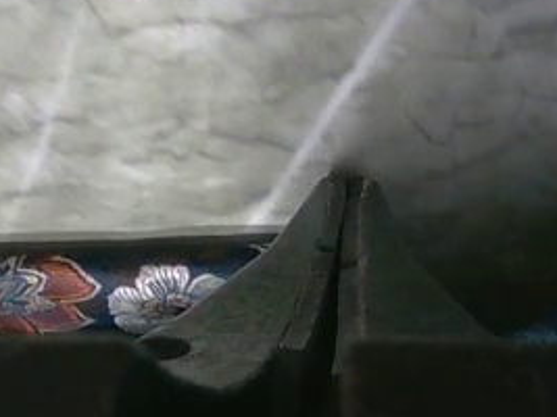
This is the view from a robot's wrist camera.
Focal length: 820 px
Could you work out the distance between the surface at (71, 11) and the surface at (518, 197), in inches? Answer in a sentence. The surface at (71, 11) and the surface at (518, 197) sit about 3 inches from each other.
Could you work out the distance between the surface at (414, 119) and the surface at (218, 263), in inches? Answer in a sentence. The surface at (414, 119) and the surface at (218, 263) sit about 2 inches from each other.
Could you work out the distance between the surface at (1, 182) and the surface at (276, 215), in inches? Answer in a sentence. The surface at (1, 182) and the surface at (276, 215) sit about 2 inches from each other.
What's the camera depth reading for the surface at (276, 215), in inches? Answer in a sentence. The camera sees the surface at (276, 215) at a depth of 6 inches.
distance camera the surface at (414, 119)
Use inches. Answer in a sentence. Measured from the camera, the surface at (414, 119) is 5 inches away.
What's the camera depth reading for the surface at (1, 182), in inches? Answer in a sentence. The estimated depth of the surface at (1, 182) from the camera is 6 inches.
